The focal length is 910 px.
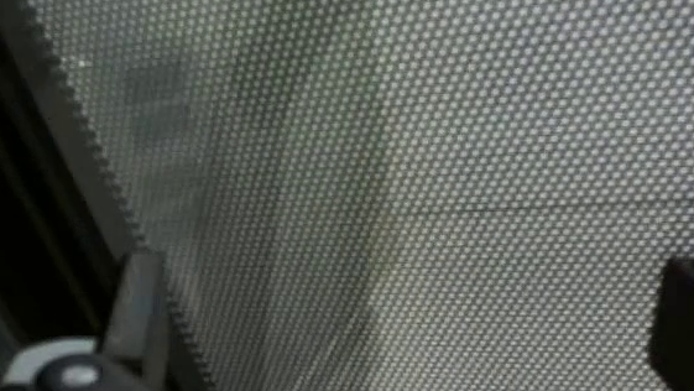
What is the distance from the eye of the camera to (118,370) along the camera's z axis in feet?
0.375

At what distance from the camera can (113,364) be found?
11.6 centimetres

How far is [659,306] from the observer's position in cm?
16.8

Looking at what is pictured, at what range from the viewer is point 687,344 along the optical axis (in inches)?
6.16
